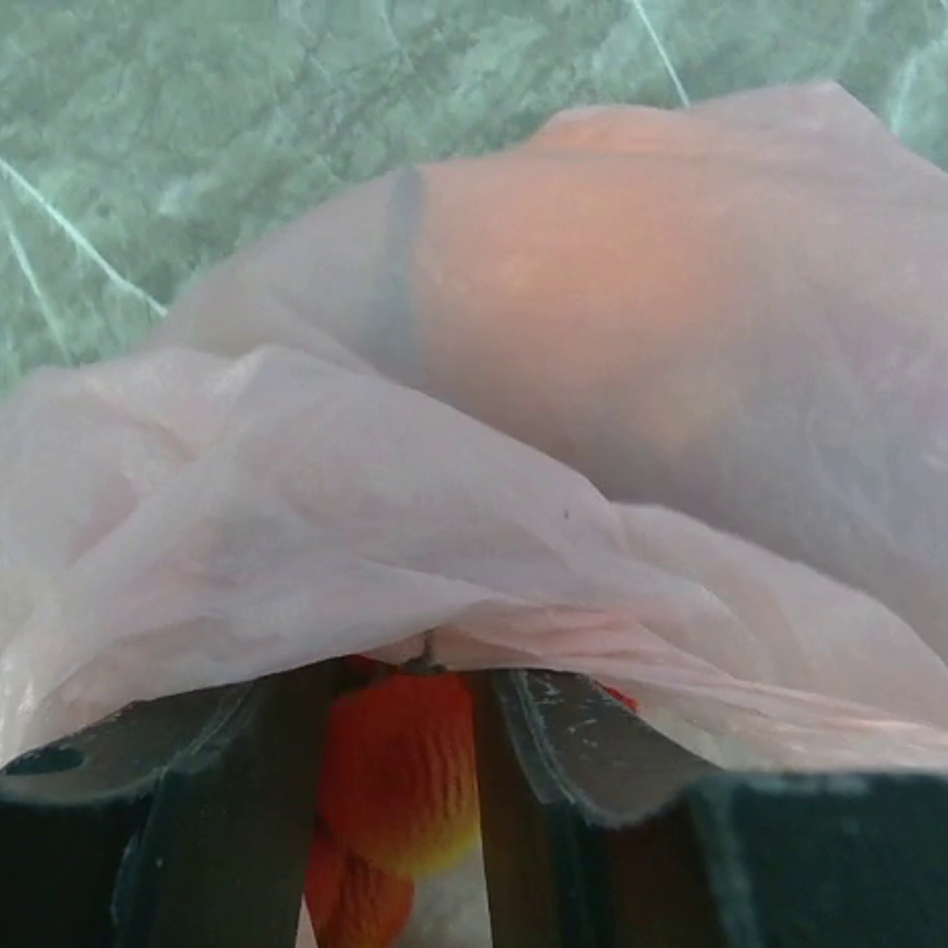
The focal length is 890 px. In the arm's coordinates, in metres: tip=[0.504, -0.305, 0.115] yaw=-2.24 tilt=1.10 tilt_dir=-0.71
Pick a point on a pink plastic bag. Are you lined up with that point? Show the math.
Pink plastic bag: at (672, 401)
Spot straight below the gripper: (387, 633)
Gap right in the image ≈ 0.076 m
Gap up in the image ≈ 0.064 m
Image right, in the arm's axes = (cos(yaw), sin(yaw)) = (cos(-2.24), sin(-2.24)) = (-0.620, -0.784)
Image up, in the arm's axes = (-sin(yaw), cos(yaw)) = (0.784, -0.620)
Move = gap right × image right + gap up × image up = 0.076 × (-0.620, -0.784) + 0.064 × (0.784, -0.620) = (0.003, -0.099) m
Target = tip + move = (0.504, -0.305) + (0.003, -0.099) = (0.507, -0.404) m
Length of the move = √(0.003² + (-0.099)²) = 0.099 m
Lined up (within 0.02 m)? 0.099 ≥ 0.02, so no
